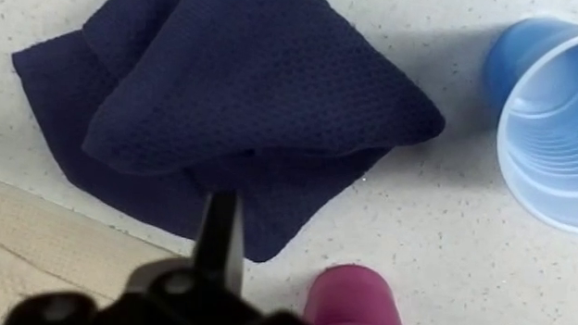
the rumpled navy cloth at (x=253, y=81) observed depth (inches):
13.8
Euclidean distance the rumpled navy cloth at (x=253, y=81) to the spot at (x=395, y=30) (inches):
3.9
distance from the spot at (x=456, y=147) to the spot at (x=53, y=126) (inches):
9.7
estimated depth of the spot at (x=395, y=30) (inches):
15.6
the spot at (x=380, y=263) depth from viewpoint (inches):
17.6
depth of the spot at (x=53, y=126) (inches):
16.3
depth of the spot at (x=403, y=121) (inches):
14.8
